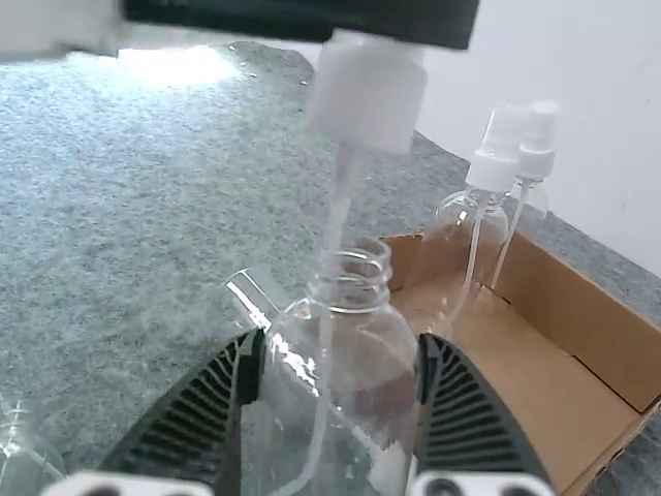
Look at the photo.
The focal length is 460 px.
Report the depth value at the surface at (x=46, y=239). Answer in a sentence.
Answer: The surface at (x=46, y=239) appears at a camera distance of 28.9 centimetres.
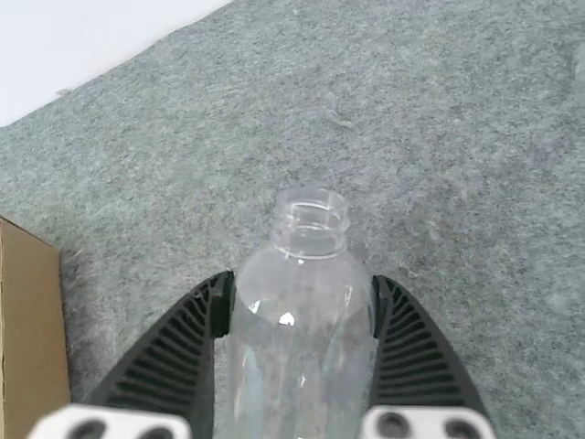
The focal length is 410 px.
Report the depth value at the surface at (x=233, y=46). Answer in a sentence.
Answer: The surface at (x=233, y=46) appears at a camera distance of 37.1 centimetres.
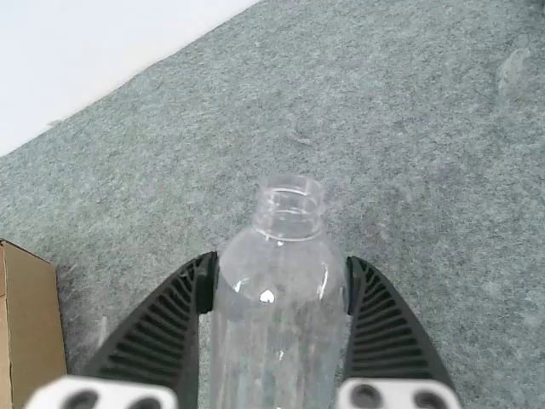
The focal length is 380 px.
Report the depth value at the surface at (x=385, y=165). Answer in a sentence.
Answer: The surface at (x=385, y=165) appears at a camera distance of 27.7 centimetres.
